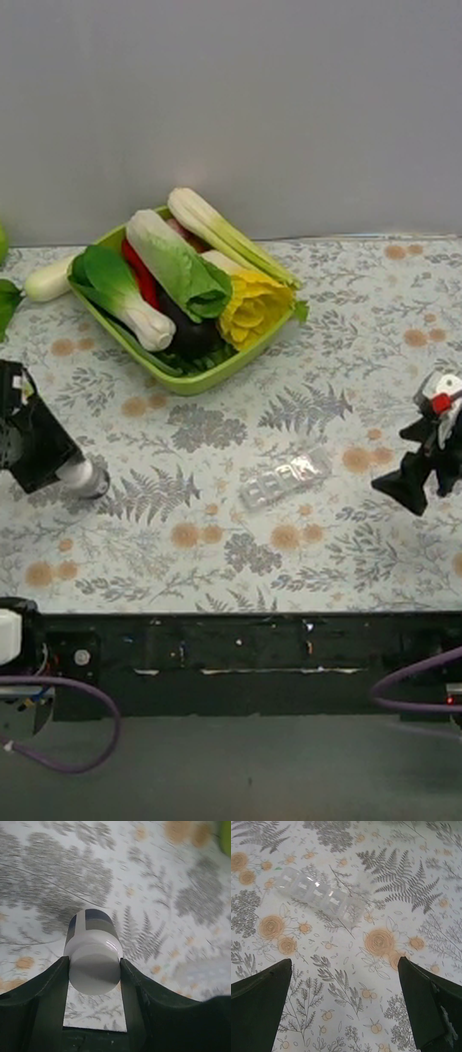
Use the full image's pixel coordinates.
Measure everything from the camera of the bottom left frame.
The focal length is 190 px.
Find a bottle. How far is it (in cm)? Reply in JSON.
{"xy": [93, 947], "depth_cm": 13.5}
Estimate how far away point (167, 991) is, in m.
0.081
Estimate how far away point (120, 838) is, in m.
0.203
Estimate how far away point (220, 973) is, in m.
0.425
